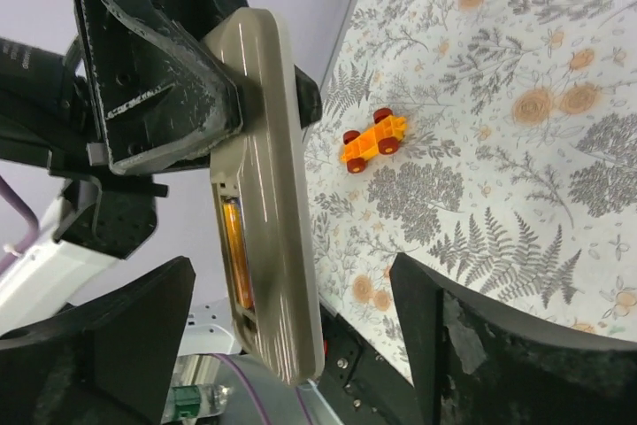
Looking down the gripper's axis, how far ahead of the tips is the orange battery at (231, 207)?

about 0.011 metres

I need to center on the orange battery. Shift left or right?

left

